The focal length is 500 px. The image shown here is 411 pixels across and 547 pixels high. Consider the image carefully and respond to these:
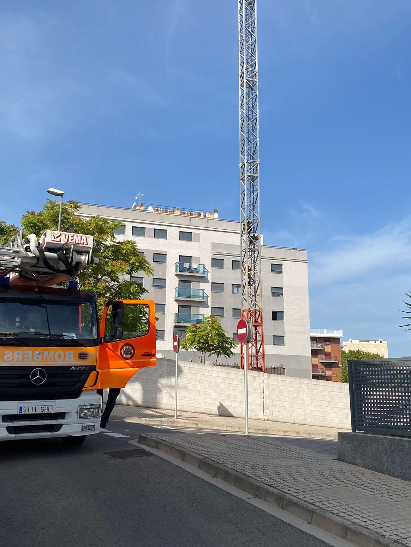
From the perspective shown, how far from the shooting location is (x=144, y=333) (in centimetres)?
955

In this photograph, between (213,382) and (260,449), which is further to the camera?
(213,382)

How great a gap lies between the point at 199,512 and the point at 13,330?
4202mm

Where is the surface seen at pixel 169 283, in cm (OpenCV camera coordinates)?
(-357, 103, 4962)

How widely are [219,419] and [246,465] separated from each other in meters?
10.6

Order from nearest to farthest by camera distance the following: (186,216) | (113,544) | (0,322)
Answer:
(113,544), (0,322), (186,216)

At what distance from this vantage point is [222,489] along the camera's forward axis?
6.24 metres

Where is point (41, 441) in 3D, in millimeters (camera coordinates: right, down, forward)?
(-3208, 3281, 9712)

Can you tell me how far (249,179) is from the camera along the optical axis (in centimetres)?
4684

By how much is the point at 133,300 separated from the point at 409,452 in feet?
18.0

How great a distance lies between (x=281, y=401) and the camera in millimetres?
20433

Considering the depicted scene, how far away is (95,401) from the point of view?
26.9 feet

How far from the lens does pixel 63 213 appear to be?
20.1m

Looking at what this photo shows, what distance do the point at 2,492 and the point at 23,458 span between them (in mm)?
2106

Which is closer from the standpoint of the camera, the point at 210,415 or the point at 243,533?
the point at 243,533

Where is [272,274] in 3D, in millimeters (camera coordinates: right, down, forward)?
(7220, 58, 54718)

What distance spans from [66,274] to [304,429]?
1108 cm

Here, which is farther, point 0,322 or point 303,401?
point 303,401

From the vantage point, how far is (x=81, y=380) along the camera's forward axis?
8.12 m

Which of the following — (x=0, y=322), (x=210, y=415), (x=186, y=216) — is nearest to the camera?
(x=0, y=322)

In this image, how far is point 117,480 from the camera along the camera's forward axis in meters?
6.54

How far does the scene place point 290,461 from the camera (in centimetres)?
733

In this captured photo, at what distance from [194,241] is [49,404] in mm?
44393
